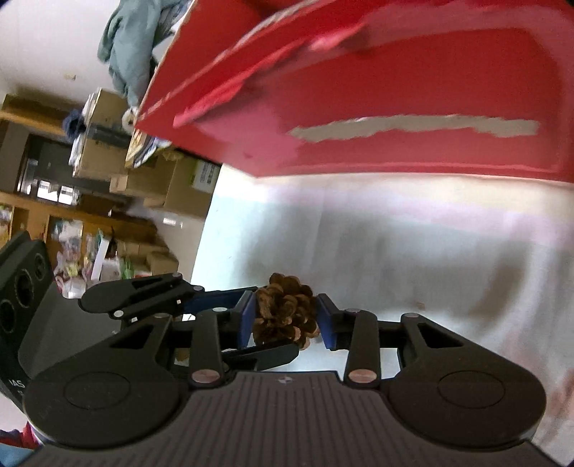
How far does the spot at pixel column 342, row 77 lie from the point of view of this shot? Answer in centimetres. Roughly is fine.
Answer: Roughly 8 cm
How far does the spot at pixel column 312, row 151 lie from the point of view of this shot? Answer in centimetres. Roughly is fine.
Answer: Roughly 17 cm
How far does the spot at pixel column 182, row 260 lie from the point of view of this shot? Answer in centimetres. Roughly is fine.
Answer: Roughly 202 cm
